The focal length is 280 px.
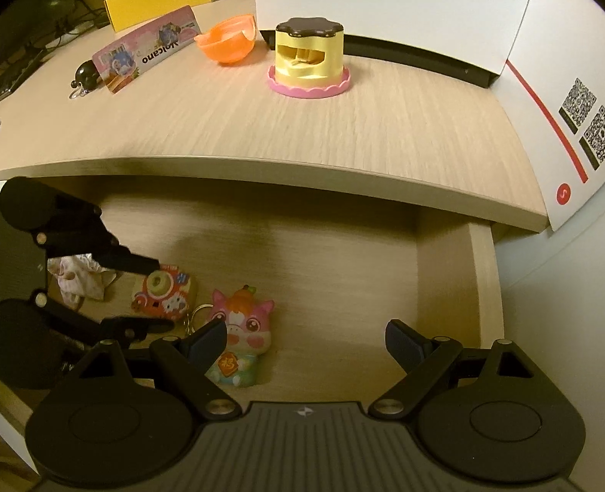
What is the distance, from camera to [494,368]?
0.062 m

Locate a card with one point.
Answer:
[144, 58]

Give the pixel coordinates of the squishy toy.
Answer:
(244,330)

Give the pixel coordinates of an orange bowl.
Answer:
(229,39)

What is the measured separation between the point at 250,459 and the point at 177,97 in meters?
0.216

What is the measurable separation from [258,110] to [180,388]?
0.534 feet

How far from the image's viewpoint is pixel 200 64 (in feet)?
0.655

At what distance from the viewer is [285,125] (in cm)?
16.3

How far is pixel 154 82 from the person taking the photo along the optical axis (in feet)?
0.619

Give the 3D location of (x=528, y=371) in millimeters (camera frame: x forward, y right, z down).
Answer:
(58, 64, 35)

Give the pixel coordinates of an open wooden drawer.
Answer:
[447, 288]

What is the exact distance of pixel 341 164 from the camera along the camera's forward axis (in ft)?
0.495

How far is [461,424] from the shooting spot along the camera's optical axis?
0.045 metres

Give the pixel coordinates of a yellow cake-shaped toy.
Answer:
(309, 62)

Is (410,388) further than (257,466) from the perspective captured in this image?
Yes

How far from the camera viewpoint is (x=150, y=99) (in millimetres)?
178

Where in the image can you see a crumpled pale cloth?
(79, 280)

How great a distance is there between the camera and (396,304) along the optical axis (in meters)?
0.230

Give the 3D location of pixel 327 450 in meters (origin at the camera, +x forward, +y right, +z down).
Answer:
(0.044, 0.005, 0.037)

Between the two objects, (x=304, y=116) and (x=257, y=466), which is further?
(x=304, y=116)

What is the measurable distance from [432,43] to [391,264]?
0.615 ft

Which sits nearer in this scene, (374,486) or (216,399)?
(374,486)
